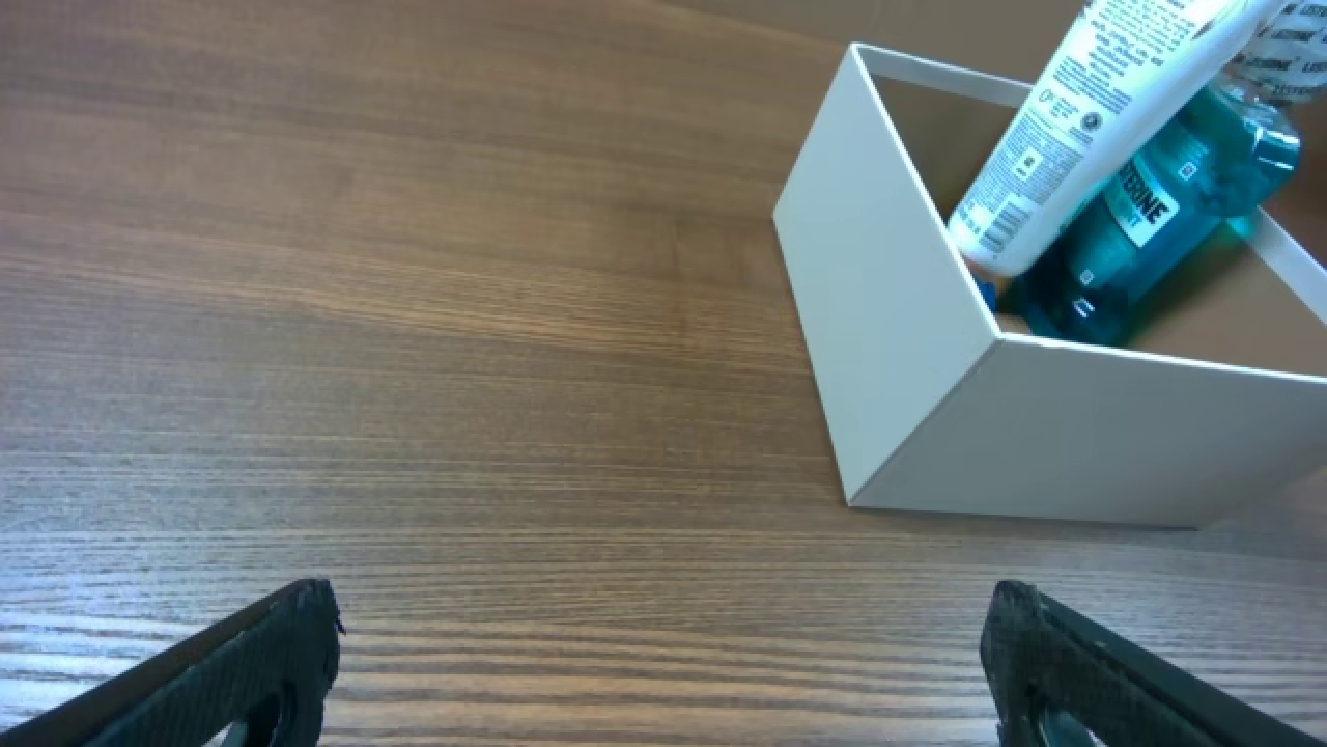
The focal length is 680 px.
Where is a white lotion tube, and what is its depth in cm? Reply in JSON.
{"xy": [1145, 50], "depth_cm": 27.2}
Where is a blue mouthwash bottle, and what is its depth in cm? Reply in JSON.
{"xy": [1218, 158], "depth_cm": 27.9}
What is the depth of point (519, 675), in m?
0.20
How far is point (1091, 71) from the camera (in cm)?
28.8
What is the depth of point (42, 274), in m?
0.25
